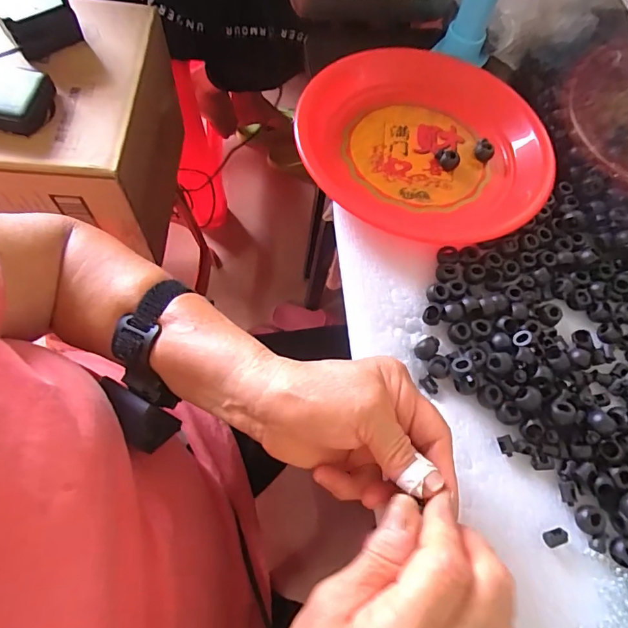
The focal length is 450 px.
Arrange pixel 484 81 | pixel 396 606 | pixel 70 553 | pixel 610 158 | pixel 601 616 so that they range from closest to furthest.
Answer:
1. pixel 396 606
2. pixel 70 553
3. pixel 601 616
4. pixel 610 158
5. pixel 484 81

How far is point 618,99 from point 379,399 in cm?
41.3

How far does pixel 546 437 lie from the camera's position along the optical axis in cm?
32.0

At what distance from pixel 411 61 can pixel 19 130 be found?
16.52 inches

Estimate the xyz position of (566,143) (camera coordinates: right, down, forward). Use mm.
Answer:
(238, -160, 419)

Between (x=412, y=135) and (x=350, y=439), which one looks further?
(x=412, y=135)

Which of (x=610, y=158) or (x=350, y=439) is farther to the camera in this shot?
(x=610, y=158)

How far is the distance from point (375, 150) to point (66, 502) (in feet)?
1.177

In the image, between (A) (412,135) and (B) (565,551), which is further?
(A) (412,135)

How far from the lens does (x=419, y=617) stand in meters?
0.192

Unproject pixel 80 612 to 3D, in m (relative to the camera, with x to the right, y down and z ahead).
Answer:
(-0.118, 0.150, 0.236)

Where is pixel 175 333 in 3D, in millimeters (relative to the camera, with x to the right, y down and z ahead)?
(-91, 12, 302)

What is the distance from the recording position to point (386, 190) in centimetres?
39.9

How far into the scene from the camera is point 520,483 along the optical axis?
0.318 m

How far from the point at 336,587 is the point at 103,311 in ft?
0.760

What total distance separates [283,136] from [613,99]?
975 mm

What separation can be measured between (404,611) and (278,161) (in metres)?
1.270

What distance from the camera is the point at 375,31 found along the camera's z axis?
506 mm

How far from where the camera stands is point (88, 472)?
0.263 meters

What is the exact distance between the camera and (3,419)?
0.787 ft

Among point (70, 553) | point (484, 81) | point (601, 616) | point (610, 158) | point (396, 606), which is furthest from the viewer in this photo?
point (484, 81)

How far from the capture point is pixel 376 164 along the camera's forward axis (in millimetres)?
411

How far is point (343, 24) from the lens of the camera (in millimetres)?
494
